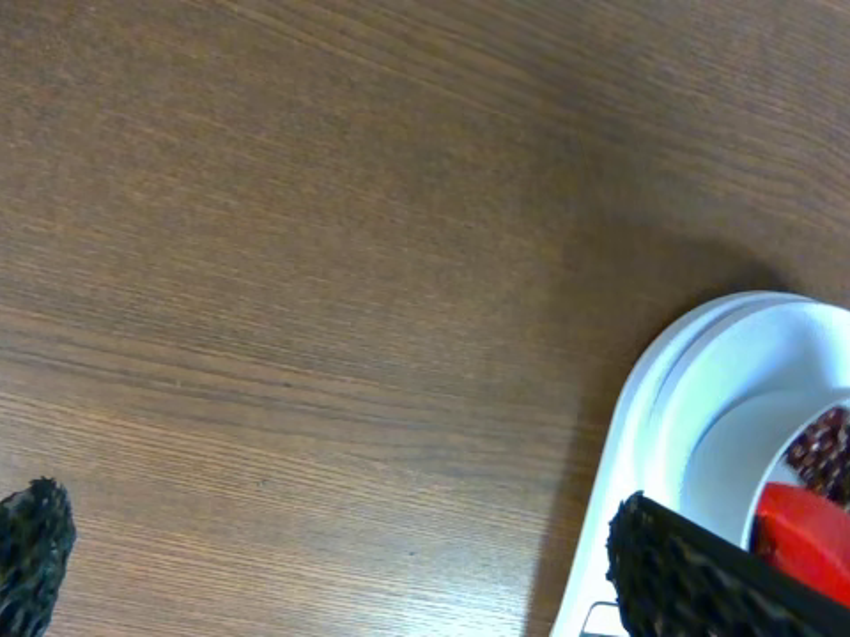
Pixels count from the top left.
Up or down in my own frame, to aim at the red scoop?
Down.

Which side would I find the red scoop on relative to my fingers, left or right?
Right.

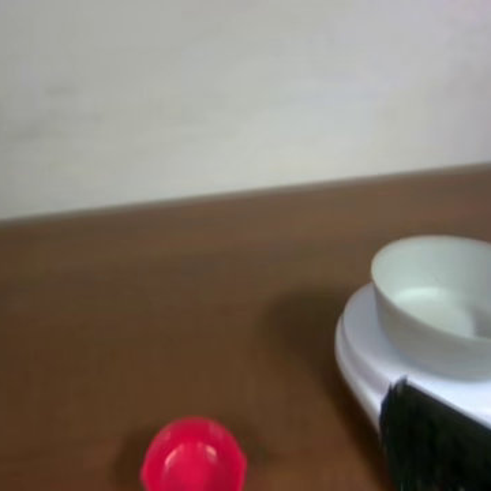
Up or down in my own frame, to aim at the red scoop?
Down.

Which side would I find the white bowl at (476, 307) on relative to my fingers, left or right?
Right.

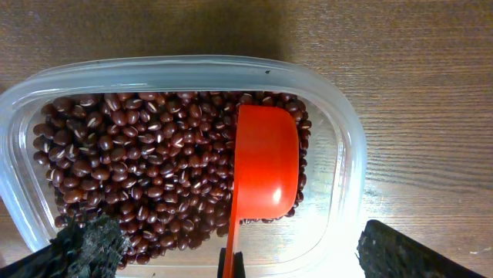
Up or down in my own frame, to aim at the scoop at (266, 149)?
Up.

